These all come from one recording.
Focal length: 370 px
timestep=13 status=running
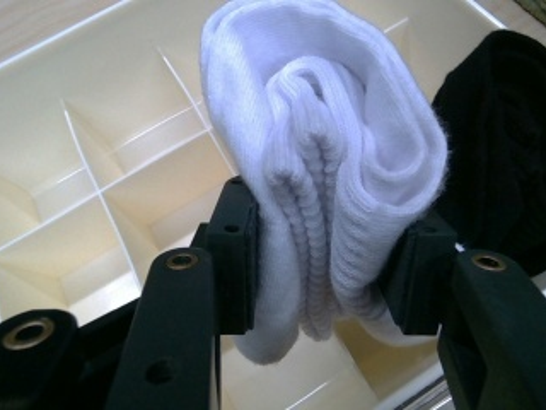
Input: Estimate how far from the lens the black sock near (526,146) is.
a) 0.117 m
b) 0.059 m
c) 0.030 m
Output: a) 0.117 m
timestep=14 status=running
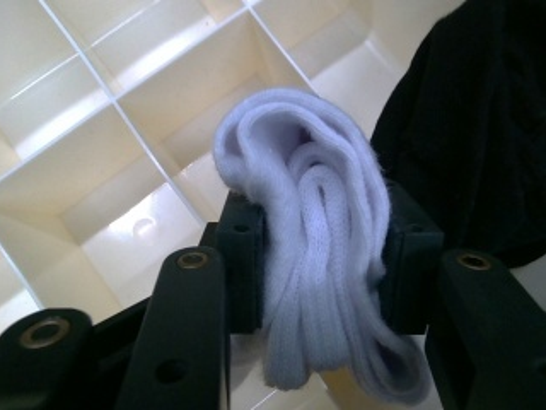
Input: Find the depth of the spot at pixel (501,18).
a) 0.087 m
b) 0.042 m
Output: a) 0.087 m
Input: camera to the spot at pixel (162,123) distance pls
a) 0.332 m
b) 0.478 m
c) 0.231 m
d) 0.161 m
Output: d) 0.161 m
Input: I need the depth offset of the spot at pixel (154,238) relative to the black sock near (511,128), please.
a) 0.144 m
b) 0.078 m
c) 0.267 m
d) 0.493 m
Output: b) 0.078 m
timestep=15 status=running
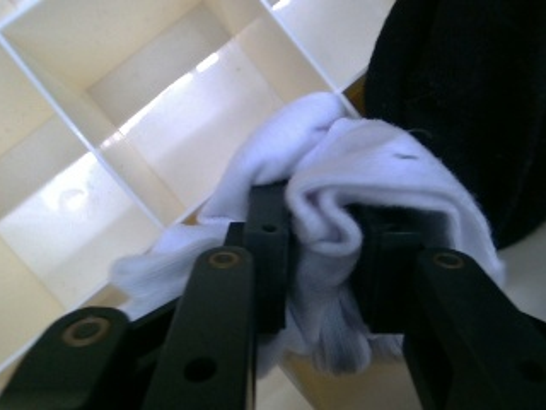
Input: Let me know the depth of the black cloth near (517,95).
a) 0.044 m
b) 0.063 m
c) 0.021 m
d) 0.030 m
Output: b) 0.063 m
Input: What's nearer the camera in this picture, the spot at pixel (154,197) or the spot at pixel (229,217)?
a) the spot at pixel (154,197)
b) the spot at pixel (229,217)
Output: b) the spot at pixel (229,217)
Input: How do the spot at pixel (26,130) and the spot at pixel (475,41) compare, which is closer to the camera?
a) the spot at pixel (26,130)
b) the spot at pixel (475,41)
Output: b) the spot at pixel (475,41)
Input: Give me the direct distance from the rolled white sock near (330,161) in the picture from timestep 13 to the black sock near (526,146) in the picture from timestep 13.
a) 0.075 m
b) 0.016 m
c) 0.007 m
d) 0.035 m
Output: a) 0.075 m
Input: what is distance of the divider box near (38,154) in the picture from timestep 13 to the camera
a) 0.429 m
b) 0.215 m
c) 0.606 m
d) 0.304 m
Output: b) 0.215 m
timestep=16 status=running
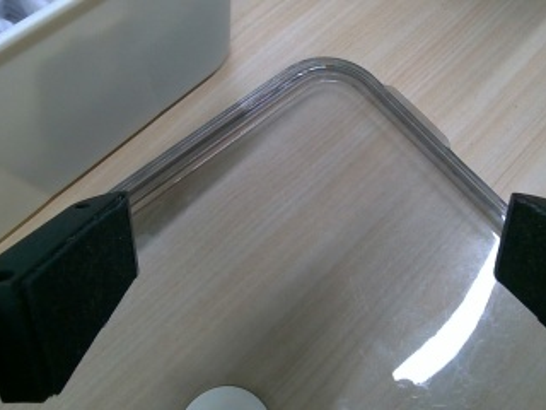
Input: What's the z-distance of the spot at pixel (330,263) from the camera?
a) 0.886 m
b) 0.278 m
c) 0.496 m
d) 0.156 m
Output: d) 0.156 m
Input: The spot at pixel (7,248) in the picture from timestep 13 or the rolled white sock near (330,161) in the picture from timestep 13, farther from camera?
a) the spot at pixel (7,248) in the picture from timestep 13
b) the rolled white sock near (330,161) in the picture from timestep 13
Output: a) the spot at pixel (7,248) in the picture from timestep 13
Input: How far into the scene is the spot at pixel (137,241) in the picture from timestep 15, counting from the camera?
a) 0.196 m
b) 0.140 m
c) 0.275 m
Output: b) 0.140 m
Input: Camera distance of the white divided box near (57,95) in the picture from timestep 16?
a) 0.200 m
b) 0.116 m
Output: b) 0.116 m
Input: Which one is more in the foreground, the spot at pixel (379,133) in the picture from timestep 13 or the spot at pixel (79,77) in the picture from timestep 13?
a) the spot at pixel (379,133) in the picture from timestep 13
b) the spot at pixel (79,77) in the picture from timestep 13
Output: a) the spot at pixel (379,133) in the picture from timestep 13
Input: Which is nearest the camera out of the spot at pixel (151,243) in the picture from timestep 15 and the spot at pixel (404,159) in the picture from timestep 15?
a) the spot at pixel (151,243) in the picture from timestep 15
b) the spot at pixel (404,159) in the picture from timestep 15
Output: b) the spot at pixel (404,159) in the picture from timestep 15
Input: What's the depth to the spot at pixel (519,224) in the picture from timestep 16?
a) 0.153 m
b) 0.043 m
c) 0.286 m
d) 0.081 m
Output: d) 0.081 m
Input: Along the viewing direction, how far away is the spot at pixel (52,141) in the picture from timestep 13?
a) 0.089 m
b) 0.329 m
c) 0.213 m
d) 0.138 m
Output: c) 0.213 m
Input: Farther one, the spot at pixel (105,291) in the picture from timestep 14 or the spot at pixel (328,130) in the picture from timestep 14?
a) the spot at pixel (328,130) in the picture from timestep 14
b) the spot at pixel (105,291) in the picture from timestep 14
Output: b) the spot at pixel (105,291) in the picture from timestep 14
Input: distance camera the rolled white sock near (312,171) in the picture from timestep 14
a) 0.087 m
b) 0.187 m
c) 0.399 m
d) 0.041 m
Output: a) 0.087 m
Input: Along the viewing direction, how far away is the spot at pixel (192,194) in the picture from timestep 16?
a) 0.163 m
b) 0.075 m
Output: a) 0.163 m
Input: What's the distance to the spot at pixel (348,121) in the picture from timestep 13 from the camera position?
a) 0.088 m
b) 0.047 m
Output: a) 0.088 m
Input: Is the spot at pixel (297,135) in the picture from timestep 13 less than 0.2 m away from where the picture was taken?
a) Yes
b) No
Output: a) Yes
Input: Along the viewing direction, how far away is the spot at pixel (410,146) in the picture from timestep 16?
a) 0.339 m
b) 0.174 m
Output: b) 0.174 m
